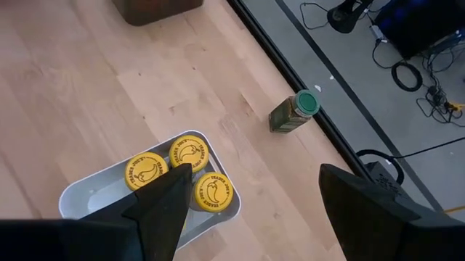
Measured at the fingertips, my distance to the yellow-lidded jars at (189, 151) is 0.20 m.
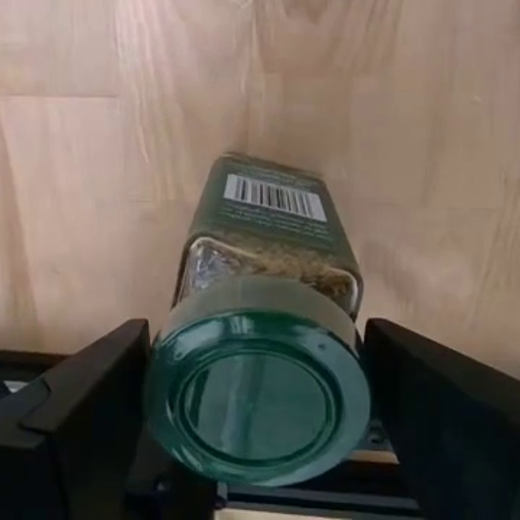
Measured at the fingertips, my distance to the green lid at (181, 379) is 0.03 m.
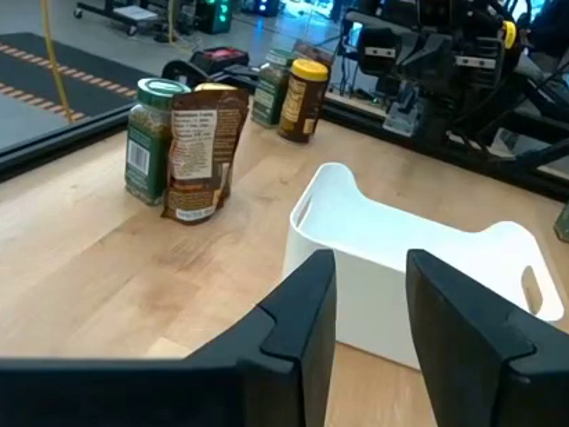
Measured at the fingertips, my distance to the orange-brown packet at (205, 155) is 0.31 m.
